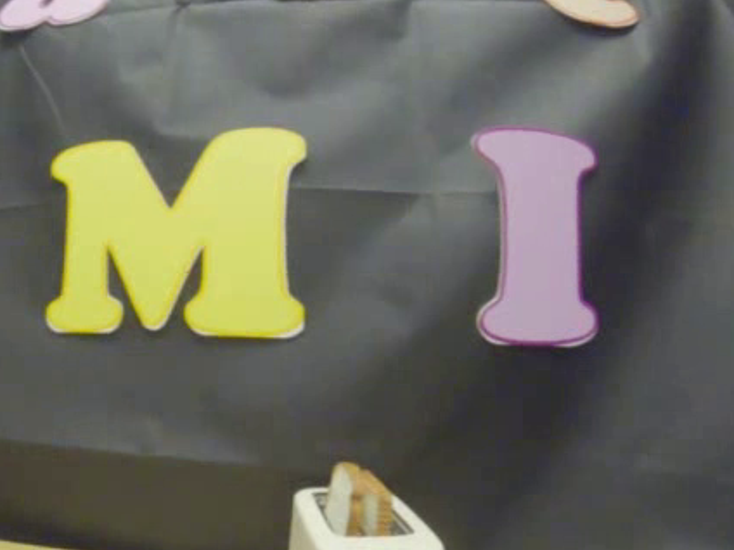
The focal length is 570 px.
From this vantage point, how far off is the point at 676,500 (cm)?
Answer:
Its depth is about 63.0cm.
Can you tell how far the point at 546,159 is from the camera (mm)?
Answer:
686mm, roughly.
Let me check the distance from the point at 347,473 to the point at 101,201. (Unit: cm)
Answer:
Roughly 51.2cm.
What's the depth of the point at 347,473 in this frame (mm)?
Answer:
Looks like 546mm.
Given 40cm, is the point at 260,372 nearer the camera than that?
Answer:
No
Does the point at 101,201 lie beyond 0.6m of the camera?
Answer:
Yes
